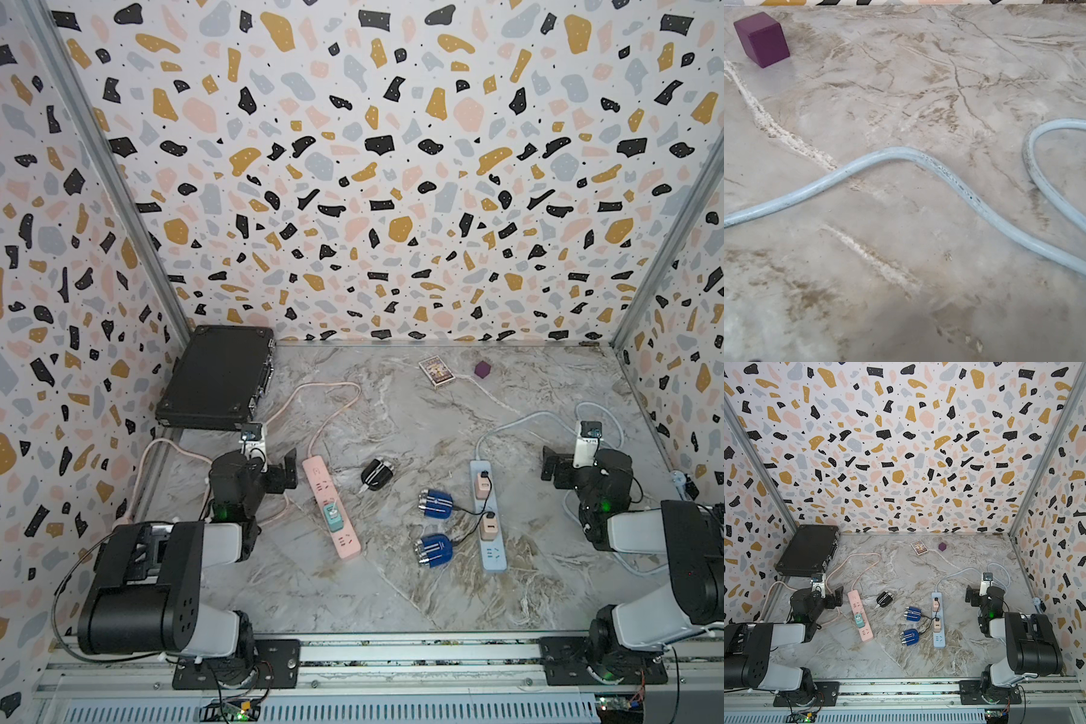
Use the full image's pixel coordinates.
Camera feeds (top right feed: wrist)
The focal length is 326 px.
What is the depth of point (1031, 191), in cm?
21.0
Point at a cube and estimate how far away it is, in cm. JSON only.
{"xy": [762, 39], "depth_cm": 27.6}
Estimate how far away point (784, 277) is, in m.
0.173
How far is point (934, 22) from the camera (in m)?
0.342
